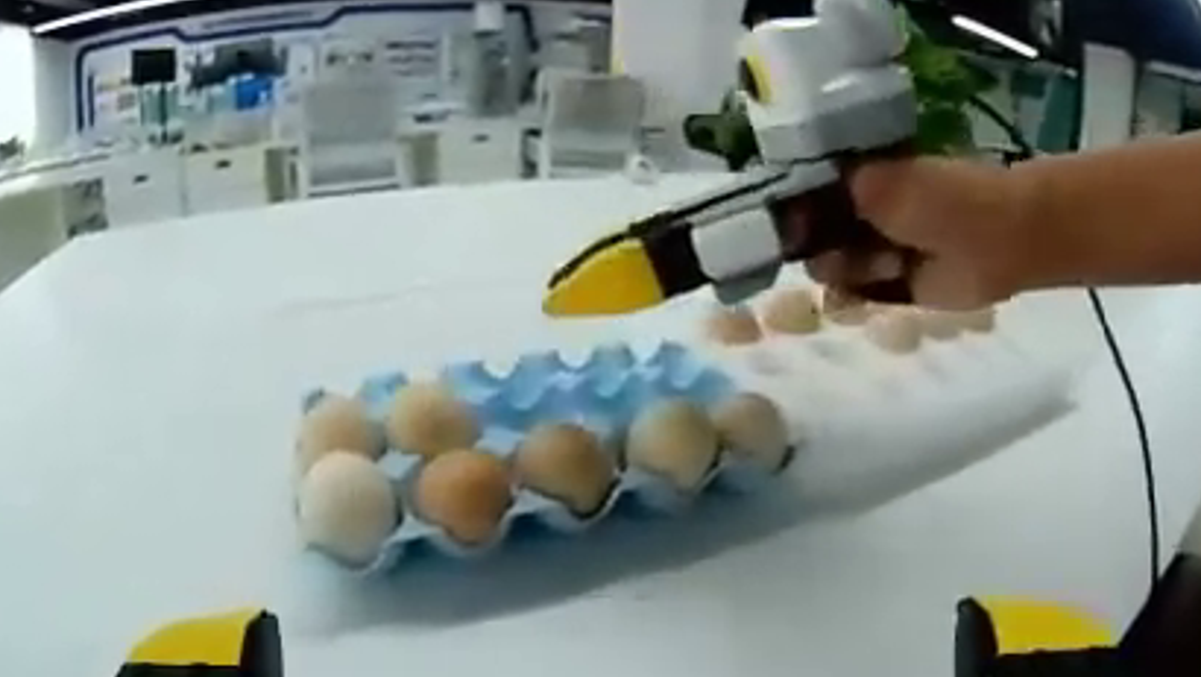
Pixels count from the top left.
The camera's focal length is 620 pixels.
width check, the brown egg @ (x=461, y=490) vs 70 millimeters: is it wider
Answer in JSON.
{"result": false}
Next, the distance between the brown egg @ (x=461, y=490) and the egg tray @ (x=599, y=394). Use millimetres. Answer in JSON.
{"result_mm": 128}
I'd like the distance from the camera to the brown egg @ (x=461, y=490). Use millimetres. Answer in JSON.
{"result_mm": 229}
